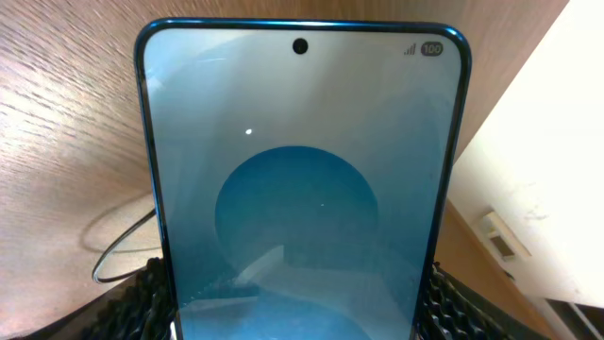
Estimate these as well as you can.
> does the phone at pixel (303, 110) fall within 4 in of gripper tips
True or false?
true
